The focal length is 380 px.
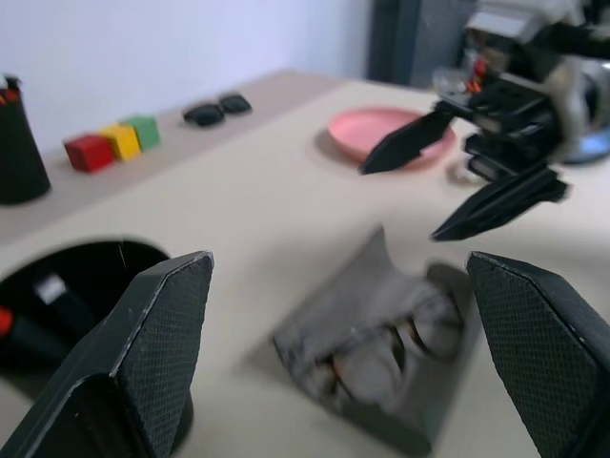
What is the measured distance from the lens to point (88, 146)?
500 mm

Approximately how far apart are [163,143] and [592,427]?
62.2cm

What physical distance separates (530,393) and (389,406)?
0.565ft

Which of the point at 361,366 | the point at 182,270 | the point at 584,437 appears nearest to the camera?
the point at 584,437

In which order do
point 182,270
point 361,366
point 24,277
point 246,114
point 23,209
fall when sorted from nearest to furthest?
point 182,270, point 24,277, point 361,366, point 23,209, point 246,114

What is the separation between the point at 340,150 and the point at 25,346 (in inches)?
18.10

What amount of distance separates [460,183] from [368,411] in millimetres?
343

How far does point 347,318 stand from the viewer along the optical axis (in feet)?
0.95

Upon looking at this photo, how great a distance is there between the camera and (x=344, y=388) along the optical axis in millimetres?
244

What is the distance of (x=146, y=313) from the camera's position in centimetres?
6.6

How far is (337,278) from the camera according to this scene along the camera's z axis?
32.2cm

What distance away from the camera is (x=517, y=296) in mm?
80

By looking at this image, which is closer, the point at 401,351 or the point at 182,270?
the point at 182,270

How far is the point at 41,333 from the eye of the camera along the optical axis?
180 mm

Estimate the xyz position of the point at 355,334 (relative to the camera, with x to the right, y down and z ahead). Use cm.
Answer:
(3.5, 7.7, 27.9)

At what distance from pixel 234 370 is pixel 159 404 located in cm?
19.8

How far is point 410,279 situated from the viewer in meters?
0.33

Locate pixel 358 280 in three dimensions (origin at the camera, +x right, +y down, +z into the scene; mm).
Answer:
(44, 42, 322)

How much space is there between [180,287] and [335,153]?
49.1 centimetres

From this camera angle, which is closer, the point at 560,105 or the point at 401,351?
the point at 560,105

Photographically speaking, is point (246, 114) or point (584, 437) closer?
point (584, 437)

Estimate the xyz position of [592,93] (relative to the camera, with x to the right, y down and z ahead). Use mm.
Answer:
(170, -82, 222)

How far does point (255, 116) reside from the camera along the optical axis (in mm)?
683
